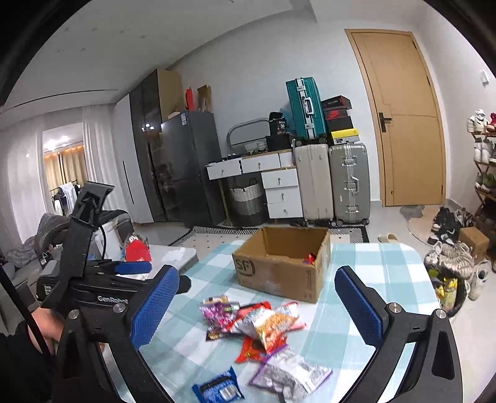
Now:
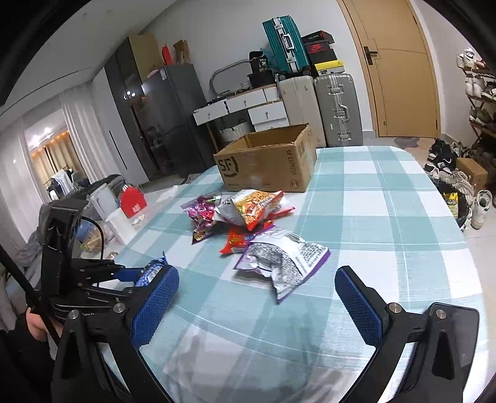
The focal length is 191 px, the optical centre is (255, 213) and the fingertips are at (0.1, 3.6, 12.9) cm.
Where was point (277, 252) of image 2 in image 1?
[291, 379]
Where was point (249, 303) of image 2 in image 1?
out of view
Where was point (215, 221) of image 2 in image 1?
[232, 332]
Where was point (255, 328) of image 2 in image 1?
out of view
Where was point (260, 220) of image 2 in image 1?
[276, 342]
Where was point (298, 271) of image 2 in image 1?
[305, 390]
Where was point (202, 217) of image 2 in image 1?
[219, 324]
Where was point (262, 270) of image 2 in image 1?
[275, 388]
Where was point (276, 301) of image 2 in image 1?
out of view
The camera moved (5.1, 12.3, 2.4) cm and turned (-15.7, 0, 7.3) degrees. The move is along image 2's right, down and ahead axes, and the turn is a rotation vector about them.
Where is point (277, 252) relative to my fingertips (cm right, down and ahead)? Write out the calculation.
Same point in image 1: (291, 379)
Lens distortion: too large to triangulate
Depth: about 22.3 cm
Right of the camera = (x - centre x) * depth / focal length = (277 - 255) * 22.3 / 191 = 2.6 cm
Down from the camera = (y - centre y) * depth / focal length = (252 - 213) * 22.3 / 191 = 4.6 cm
Offset = (right, down, depth) - fingertips = (2.6, 4.6, 22.3) - (0.1, 3.6, 12.9) = (2.5, 1.0, 9.4) cm
Would closing now pinch that exact spot? no
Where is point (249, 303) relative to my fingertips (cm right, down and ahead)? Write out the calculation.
Same point in image 1: out of view, so can't triangulate
Depth: about 22.8 cm
Right of the camera: about -0.8 cm
Down from the camera: about 11.7 cm
Offset = (right, down, depth) - fingertips = (-0.8, 11.7, 22.8) - (0.1, 3.6, 12.9) = (-0.9, 8.1, 9.9) cm
Would closing now pinch that exact spot? no
